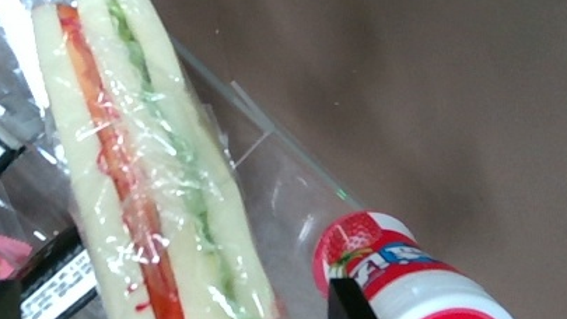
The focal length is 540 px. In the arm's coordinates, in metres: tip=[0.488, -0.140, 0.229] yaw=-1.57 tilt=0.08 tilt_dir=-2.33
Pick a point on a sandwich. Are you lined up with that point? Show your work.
Sandwich: pixel (144, 211)
Going straight down, the gripper lands at: (179, 285)
Gap right in the image ≈ -0.010 m
Gap up in the image ≈ 0.018 m
Image right, in the arm's axes = (cos(yaw), sin(yaw)) = (cos(-1.57), sin(-1.57)) = (0.001, -1.000)
Image up, in the arm's axes = (-sin(yaw), cos(yaw)) = (1.000, 0.001)
Move = gap right × image right + gap up × image up = -0.010 × (0.001, -1.000) + 0.018 × (1.000, 0.001) = (0.018, 0.010) m
New position = tip + move = (0.488, -0.140) + (0.018, 0.010) = (0.506, -0.130) m
Length of the move = √(0.018² + 0.010²) = 0.021 m
Lined up (within 0.02 m)? 0.021 ≥ 0.02, so no
